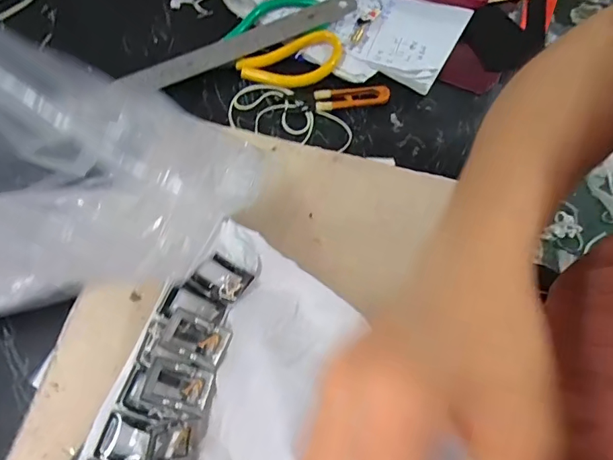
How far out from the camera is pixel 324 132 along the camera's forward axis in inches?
17.81

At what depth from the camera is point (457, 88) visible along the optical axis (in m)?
0.49

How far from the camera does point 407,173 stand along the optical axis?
407mm

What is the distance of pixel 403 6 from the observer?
0.52 meters

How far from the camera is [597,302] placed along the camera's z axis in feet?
0.79

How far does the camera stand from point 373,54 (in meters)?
0.48

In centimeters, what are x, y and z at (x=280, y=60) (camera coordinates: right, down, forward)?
(-2.6, -16.8, 47.2)

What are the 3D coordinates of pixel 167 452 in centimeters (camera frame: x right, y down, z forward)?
(-8.7, 13.8, 29.6)

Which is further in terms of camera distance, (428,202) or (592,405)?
(428,202)

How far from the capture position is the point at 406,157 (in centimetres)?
44.3

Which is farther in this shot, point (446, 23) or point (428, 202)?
point (446, 23)

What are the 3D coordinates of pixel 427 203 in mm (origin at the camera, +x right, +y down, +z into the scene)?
(96, -21, 381)

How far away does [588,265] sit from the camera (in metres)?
0.26

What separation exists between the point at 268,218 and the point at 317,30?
8.57 inches

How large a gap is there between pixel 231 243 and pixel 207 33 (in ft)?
0.95

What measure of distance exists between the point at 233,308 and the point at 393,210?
0.15 m

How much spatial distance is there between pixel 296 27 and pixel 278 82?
6.5 cm

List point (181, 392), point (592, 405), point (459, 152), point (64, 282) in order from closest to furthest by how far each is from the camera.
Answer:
point (592, 405)
point (181, 392)
point (64, 282)
point (459, 152)

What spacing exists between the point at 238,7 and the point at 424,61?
0.20 meters

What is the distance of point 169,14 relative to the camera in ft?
1.64

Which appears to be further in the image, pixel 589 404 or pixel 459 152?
pixel 459 152

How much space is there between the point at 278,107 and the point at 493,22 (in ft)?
0.87

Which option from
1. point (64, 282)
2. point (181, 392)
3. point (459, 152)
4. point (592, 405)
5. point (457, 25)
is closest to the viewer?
point (592, 405)
